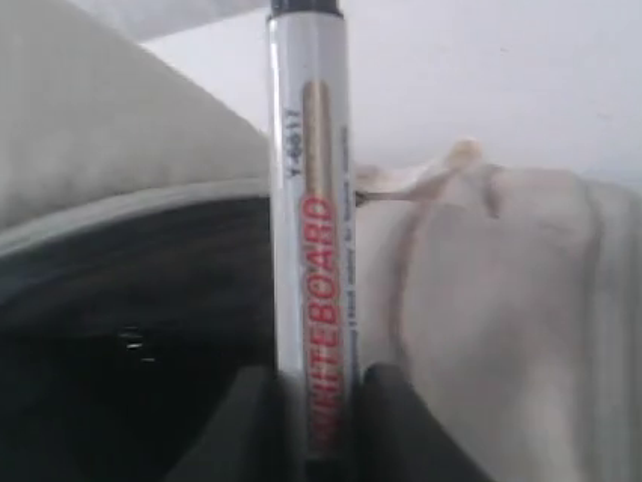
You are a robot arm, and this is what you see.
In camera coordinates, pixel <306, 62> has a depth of 112 millimeters.
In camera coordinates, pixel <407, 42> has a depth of 566 millimeters.
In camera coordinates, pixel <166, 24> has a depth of 832 millimeters.
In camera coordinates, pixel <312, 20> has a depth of 112 millimeters.
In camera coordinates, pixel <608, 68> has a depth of 457 millimeters.
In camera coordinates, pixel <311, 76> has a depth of 112 millimeters.
